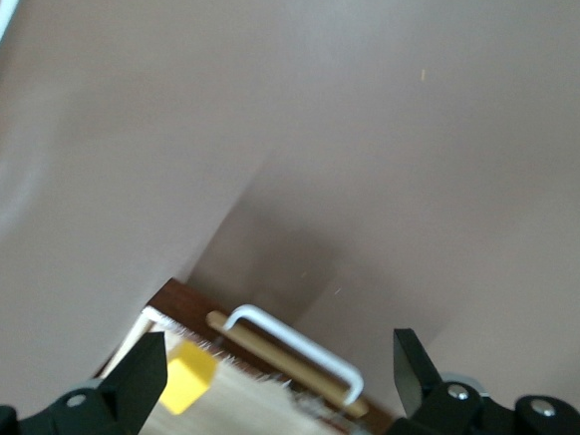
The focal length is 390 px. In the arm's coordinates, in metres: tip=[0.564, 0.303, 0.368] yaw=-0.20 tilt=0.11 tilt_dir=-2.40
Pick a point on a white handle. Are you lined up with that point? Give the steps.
White handle: at (273, 325)
Going straight down, the gripper lands at: (311, 186)
Gap right in the picture ≈ -0.037 m
Gap up in the picture ≈ -0.127 m
Picture right, in the arm's axes = (cos(yaw), sin(yaw)) = (cos(-0.20), sin(-0.20)) = (0.980, -0.199)
Picture up, in the arm's axes = (-sin(yaw), cos(yaw)) = (0.199, 0.980)
Move = gap right × picture right + gap up × picture up = -0.037 × (0.980, -0.199) + (-0.127) × (0.199, 0.980) = (-0.062, -0.117) m
New position = tip + move = (0.564, 0.303) + (-0.062, -0.117) = (0.502, 0.186) m
Distance to move = √((-0.062)² + (-0.117)²) = 0.132 m
Lined up (within 0.02 m)? 0.132 ≥ 0.02, so no
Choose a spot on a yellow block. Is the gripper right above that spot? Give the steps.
Yellow block: at (190, 365)
Going straight down, the gripper lands at: (311, 186)
Gap right in the picture ≈ -0.122 m
Gap up in the picture ≈ -0.163 m
Picture right, in the arm's axes = (cos(yaw), sin(yaw)) = (cos(-0.20), sin(-0.20)) = (0.980, -0.199)
Picture up, in the arm's axes = (-sin(yaw), cos(yaw)) = (0.199, 0.980)
Move = gap right × picture right + gap up × picture up = -0.122 × (0.980, -0.199) + (-0.163) × (0.199, 0.980) = (-0.152, -0.135) m
New position = tip + move = (0.564, 0.303) + (-0.152, -0.135) = (0.412, 0.168) m
Distance to move = √((-0.152)² + (-0.135)²) = 0.203 m
Lined up (within 0.02 m)? 0.203 ≥ 0.02, so no
